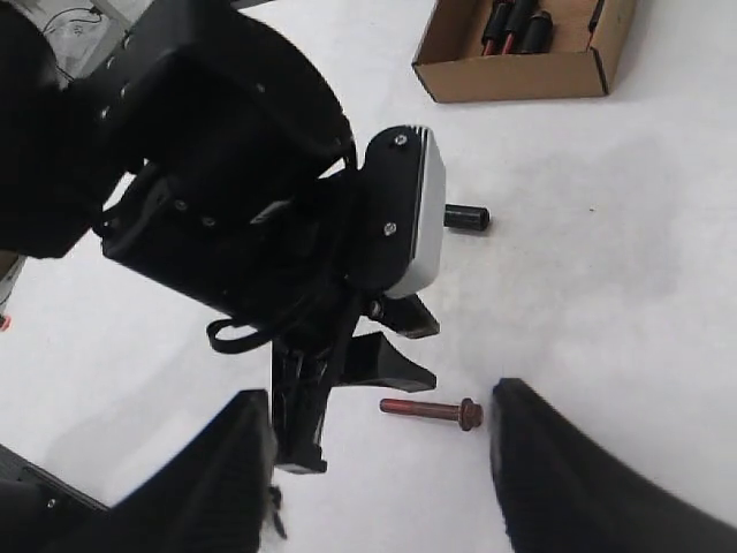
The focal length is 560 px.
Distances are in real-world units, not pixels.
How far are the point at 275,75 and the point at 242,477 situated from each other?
14.0cm

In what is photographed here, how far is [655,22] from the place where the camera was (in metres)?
0.428

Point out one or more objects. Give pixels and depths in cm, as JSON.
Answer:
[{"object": "sleeve", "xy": [466, 217], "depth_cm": 42.0}, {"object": "cardboard box", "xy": [518, 78], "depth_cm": 44.0}]

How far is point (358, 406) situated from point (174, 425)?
0.189 meters

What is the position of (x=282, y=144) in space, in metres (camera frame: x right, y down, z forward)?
(-0.030, -0.037, 0.190)

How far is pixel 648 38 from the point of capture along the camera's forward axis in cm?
42.5

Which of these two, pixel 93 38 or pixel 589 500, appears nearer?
pixel 589 500

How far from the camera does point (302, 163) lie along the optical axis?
197mm

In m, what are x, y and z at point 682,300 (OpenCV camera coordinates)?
(0.182, 0.026, 0.336)

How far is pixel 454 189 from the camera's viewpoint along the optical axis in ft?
1.498

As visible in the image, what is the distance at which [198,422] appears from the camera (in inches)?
19.19

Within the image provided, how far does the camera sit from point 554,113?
1.439ft

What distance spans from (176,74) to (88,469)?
0.488 m

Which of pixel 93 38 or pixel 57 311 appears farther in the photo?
pixel 93 38

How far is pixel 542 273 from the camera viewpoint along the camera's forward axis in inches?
15.23

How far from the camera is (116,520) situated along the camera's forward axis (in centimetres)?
6.9

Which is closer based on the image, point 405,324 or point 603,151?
point 405,324

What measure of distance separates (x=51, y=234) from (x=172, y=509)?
15.4cm
